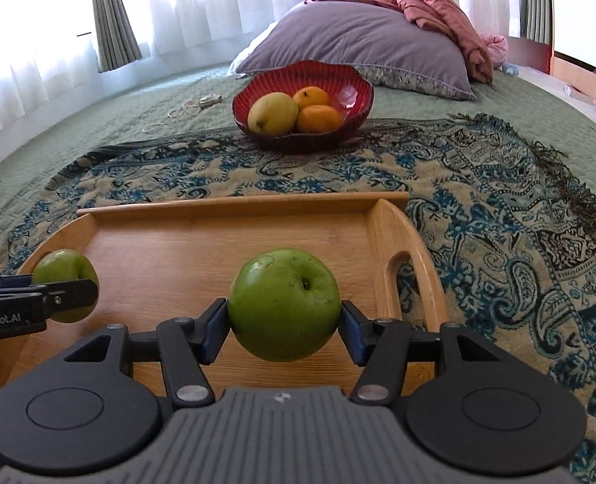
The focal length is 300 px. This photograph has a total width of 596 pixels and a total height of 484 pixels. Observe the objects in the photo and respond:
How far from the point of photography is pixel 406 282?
219 millimetres

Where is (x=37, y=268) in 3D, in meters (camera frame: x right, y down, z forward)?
(-0.188, 0.022, 0.165)

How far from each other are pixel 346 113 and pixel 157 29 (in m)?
1.480

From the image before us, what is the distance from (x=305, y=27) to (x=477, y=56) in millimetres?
490

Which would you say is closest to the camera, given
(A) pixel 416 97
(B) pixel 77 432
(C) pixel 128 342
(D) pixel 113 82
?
(B) pixel 77 432

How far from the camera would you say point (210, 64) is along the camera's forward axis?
1378 millimetres

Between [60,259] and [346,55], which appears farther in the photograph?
[346,55]

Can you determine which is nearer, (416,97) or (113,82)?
(416,97)

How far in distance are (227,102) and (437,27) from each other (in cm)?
60.2

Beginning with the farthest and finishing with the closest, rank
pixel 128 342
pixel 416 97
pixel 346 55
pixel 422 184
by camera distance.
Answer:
pixel 346 55, pixel 416 97, pixel 422 184, pixel 128 342

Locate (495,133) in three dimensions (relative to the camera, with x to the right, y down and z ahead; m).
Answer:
(0.326, -0.172, 0.409)

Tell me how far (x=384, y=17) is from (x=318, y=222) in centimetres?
74.5

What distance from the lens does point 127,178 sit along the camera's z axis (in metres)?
0.406

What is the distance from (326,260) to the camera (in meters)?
0.240

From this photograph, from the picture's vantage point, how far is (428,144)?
393 millimetres

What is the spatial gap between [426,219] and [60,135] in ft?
3.910

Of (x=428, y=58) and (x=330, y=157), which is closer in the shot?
(x=330, y=157)

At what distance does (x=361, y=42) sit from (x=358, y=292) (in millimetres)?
700

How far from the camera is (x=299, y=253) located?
0.125m

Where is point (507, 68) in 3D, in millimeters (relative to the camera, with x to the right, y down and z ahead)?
(823, -654, 848)

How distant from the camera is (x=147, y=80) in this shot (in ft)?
4.708

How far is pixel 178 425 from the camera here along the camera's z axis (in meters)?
0.046

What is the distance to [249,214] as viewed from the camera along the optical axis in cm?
28.7
